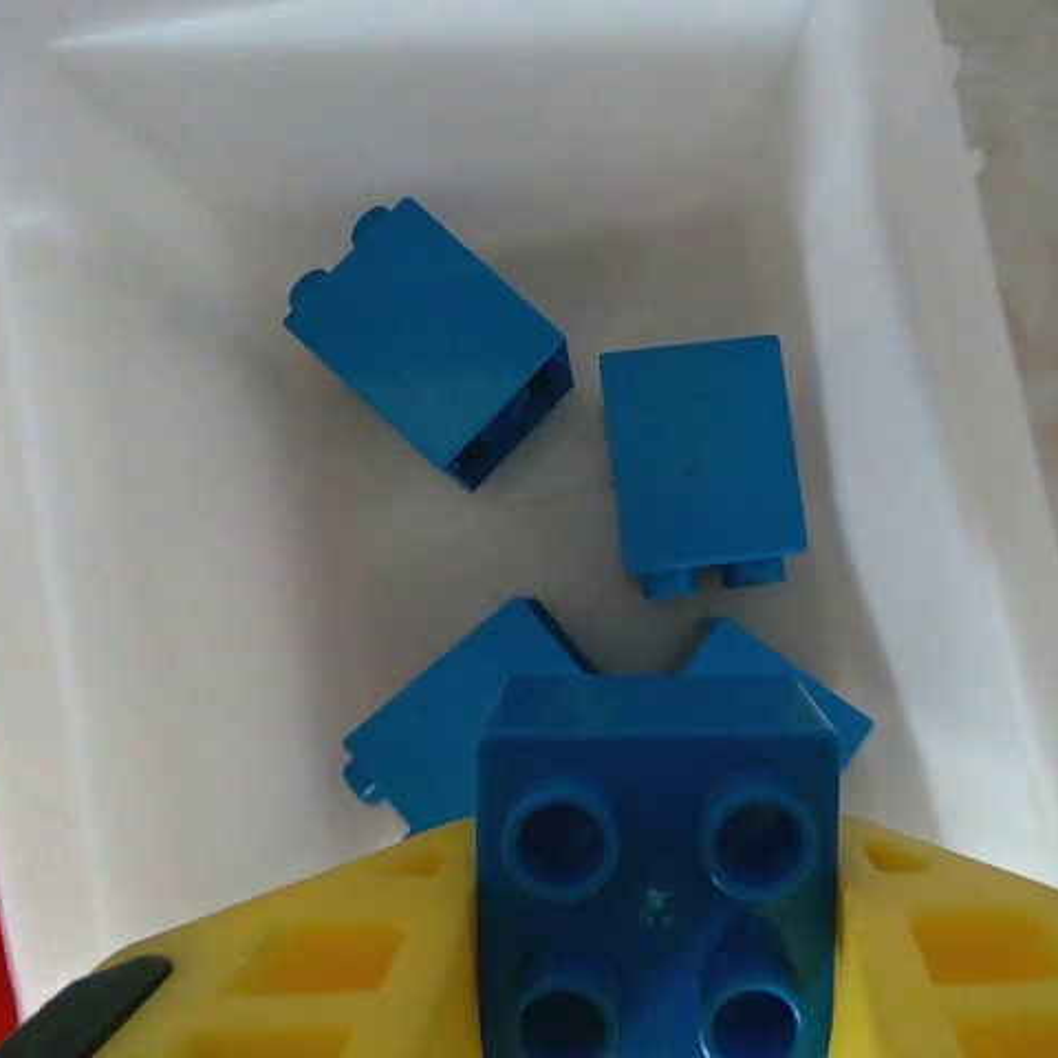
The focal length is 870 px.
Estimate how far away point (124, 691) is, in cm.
10.3
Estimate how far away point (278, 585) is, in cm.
15.3
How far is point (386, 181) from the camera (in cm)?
14.7
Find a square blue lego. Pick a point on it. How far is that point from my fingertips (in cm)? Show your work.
Where the fingertips would meet: at (645, 866), depth ≈ 9.3 cm
Square blue lego: at (657, 761), depth ≈ 7.6 cm
Ahead = object depth − fingertip depth = 7.6 − 9.3 = -1.7 cm
Right of the fingertips ≈ 0.1 cm
Down from the fingertips ≈ -1.6 cm
Straight-line distance = √(ahead² + right² + down²) = √((-1.7)² + 0.1² + (-1.6)²) = 2.3 cm
